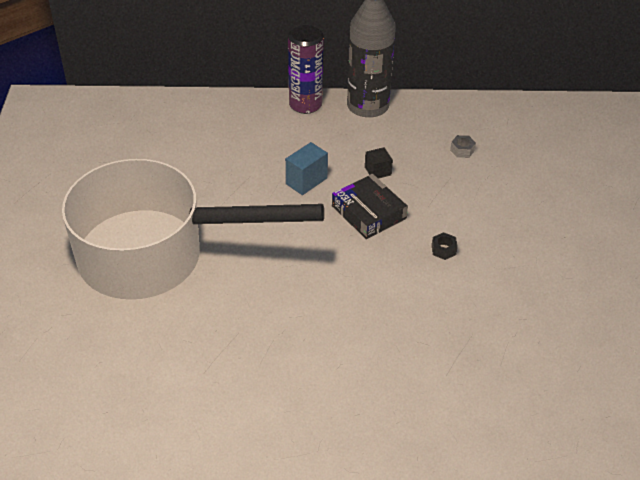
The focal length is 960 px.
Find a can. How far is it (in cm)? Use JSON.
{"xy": [305, 68], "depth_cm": 144.5}
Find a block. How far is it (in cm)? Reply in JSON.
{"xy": [306, 168], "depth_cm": 134.8}
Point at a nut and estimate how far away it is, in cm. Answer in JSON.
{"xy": [463, 146], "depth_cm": 146.1}
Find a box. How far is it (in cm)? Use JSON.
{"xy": [369, 206], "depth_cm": 132.7}
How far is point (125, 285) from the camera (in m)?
1.219
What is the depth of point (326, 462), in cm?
107.6
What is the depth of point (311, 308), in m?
1.233
